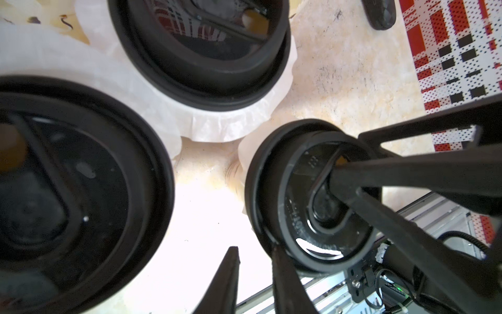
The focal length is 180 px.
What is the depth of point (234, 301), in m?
0.08
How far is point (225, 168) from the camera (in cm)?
25.5
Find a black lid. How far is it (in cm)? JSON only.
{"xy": [215, 66], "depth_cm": 6.7}
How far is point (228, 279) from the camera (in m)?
0.07
